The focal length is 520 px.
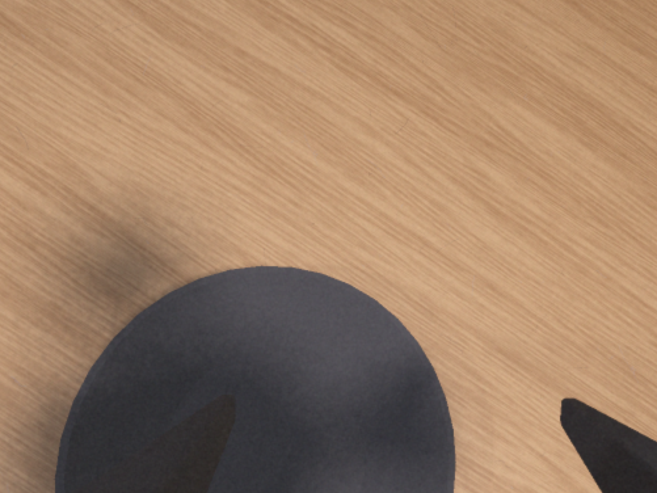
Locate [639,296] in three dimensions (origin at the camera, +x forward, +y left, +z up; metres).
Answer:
(0.284, -0.175, -0.028)

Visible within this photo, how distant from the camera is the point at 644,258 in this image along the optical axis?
11.56 inches

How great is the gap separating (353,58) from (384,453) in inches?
8.48

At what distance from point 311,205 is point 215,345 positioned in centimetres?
8.6

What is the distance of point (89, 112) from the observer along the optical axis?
26.8 cm

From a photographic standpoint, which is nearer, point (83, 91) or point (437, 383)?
point (437, 383)

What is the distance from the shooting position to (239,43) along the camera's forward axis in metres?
0.296

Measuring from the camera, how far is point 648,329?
27.8cm

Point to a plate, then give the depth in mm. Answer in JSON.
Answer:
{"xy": [302, 433], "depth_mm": 227}

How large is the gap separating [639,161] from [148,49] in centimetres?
29.4

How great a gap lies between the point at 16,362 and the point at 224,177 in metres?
0.121

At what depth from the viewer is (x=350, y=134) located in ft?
0.947

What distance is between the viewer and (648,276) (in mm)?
290

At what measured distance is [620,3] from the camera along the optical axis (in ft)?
1.194

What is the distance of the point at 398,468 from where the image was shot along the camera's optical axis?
22.2 centimetres

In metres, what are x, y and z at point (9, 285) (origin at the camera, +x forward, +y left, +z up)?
(0.234, 0.136, -0.017)

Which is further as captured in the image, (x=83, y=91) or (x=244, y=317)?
(x=83, y=91)
